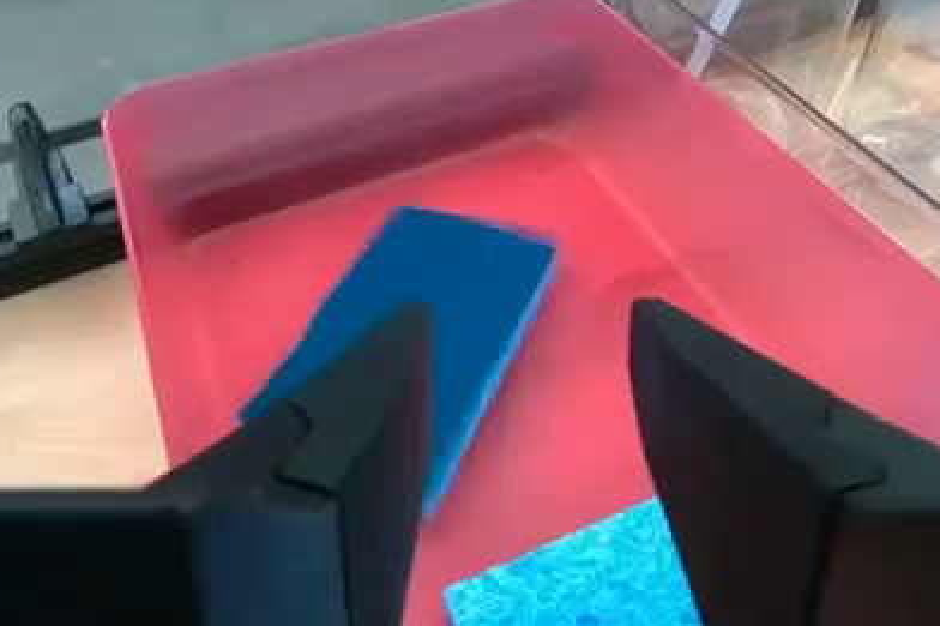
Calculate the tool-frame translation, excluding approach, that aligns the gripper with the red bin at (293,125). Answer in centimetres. 8 centimeters left / 2 centimeters down
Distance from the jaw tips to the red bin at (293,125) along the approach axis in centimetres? 20 centimeters
